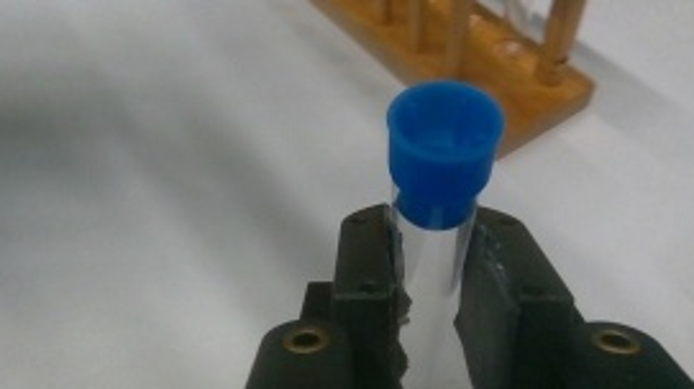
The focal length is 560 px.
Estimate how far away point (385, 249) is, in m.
0.087
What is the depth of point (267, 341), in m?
0.071
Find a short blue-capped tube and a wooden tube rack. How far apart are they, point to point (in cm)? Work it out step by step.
Short blue-capped tube: at (446, 121), depth ≈ 6.5 cm
Wooden tube rack: at (428, 29), depth ≈ 30.1 cm
Offset across the image ≈ 9.6 cm
Depth offset = 30.1 - 6.5 = 23.6 cm
Total distance = √(offset across the image² + depth offset²) = √(9.6² + 23.6²) = 25.5 cm
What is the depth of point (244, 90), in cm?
29.5
